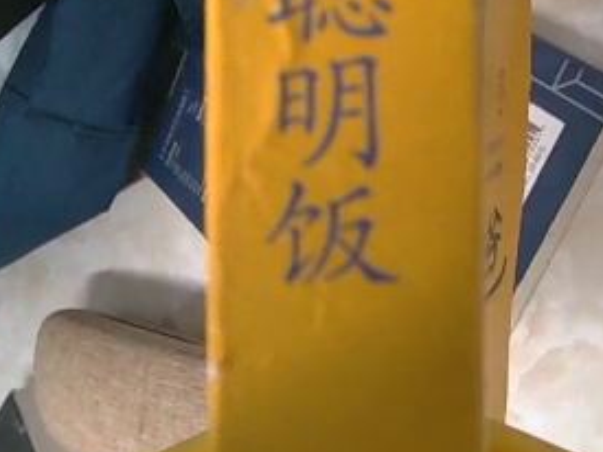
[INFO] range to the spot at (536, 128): 24.4 cm
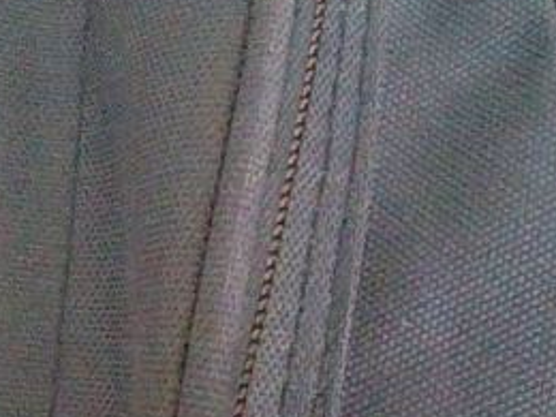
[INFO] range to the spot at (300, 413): 8.7 cm
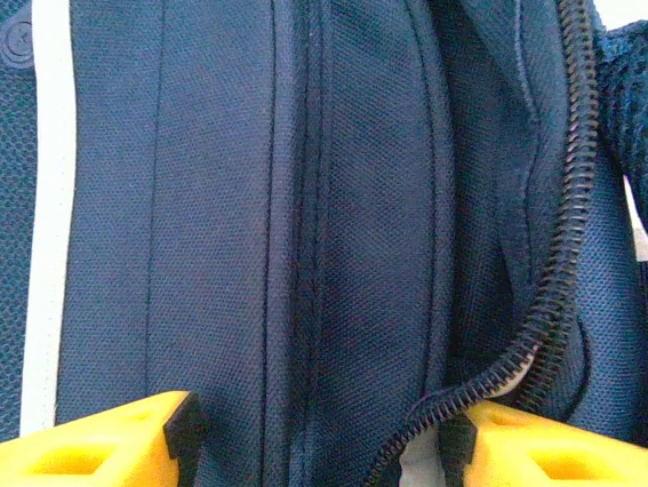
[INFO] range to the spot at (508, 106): 8.9 cm
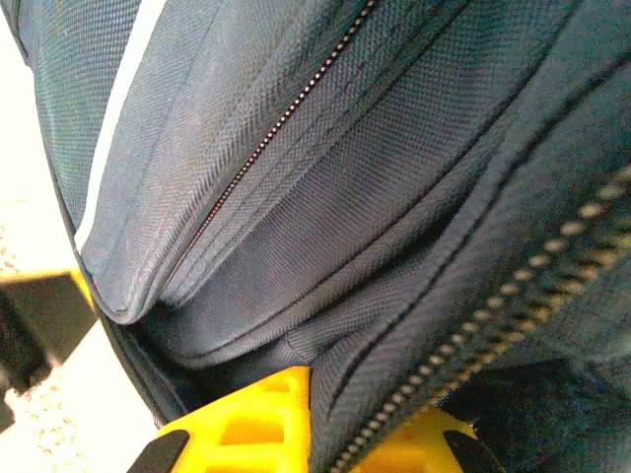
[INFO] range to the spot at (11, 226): 70.4 cm
